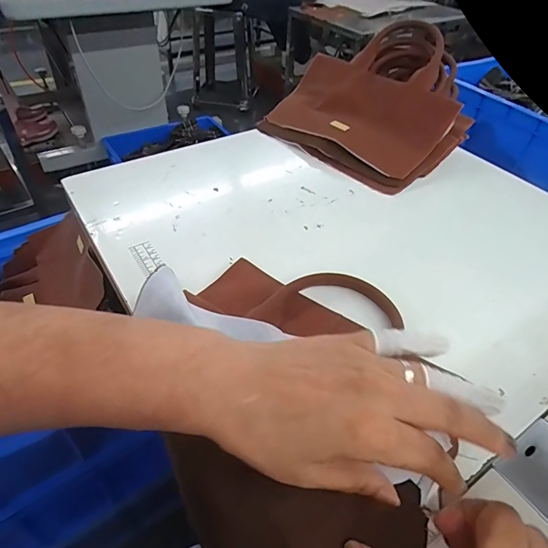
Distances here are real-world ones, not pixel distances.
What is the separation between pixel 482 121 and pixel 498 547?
104.0 cm

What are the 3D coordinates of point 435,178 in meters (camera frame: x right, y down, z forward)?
(0.219, -0.129, 0.545)

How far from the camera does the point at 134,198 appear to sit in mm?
587

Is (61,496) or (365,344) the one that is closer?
(365,344)

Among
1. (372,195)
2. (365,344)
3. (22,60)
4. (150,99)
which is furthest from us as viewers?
(22,60)

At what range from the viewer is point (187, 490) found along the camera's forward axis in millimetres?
270

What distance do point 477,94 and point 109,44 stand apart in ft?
4.258

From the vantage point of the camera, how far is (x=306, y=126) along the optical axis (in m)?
0.597

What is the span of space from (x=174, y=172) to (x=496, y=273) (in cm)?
43.6

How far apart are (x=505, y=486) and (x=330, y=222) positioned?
299 mm

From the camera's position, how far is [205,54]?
102.18 inches

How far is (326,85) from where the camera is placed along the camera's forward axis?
62.0cm

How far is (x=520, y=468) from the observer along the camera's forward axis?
10.98 inches

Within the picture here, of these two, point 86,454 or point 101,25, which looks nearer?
point 86,454

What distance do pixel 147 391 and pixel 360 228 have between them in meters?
0.333

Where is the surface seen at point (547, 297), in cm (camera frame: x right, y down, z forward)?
(27.0, 2.4, 39.8)

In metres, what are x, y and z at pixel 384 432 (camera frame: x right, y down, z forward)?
(0.054, 0.078, 0.197)

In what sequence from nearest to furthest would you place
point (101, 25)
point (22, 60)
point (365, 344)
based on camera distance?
point (365, 344)
point (101, 25)
point (22, 60)

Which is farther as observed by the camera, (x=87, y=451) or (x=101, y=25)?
(x=101, y=25)

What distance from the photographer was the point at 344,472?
8.66 inches

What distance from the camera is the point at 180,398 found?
0.666 feet

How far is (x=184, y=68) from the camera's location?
253.2 cm

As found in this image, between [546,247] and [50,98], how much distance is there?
232.7 cm
